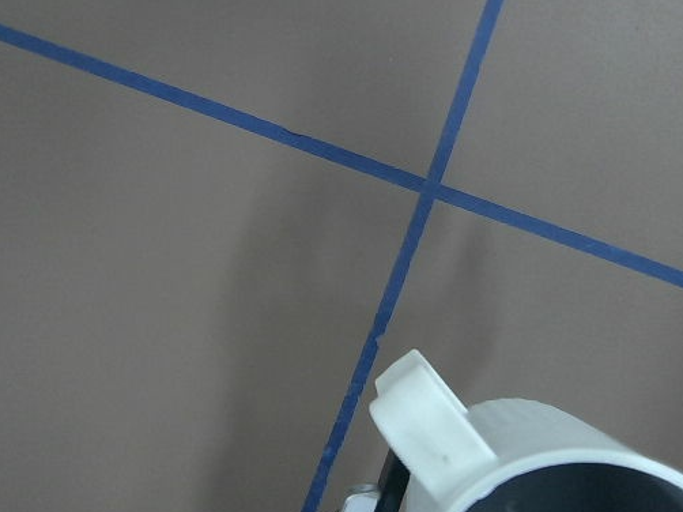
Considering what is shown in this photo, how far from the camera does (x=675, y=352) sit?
40.3 centimetres

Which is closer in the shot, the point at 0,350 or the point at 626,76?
the point at 626,76

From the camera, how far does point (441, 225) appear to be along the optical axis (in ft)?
1.337

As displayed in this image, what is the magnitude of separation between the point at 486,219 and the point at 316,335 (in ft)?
0.439

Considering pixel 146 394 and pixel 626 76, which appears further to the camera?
pixel 146 394

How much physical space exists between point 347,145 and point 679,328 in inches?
9.69

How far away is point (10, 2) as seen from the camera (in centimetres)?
41.6

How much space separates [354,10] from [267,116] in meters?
0.087

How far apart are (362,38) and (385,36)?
0.58 inches

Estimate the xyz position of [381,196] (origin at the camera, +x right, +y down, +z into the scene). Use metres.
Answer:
(0.026, -0.038, 0.409)

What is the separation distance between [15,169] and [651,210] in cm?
41.2

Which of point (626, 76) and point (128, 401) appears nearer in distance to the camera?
point (626, 76)

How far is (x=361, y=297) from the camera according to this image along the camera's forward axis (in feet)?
1.353

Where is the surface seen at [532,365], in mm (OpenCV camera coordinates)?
(125, 72, 409)

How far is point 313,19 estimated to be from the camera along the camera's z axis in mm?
406

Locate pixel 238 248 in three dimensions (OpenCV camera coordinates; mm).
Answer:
(-67, -5, 415)

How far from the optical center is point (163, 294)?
41.9 centimetres

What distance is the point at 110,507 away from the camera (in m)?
0.428

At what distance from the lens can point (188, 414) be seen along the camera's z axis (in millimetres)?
422

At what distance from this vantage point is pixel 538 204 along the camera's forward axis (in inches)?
15.89

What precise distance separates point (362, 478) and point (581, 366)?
162 mm
